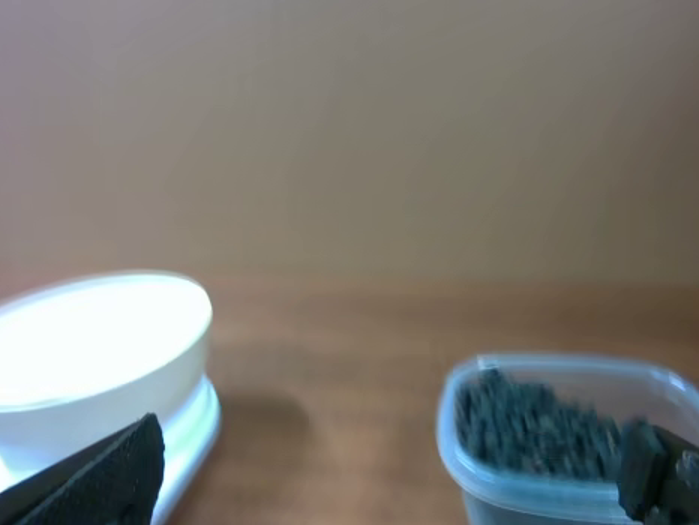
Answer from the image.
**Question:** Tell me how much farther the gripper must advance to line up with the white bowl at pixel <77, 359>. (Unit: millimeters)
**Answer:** Around 247 mm forward.

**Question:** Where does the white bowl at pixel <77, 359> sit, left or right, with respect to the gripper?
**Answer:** Left, no doubt.

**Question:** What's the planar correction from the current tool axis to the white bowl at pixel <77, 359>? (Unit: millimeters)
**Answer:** Shift 259 mm left and 154 mm down.

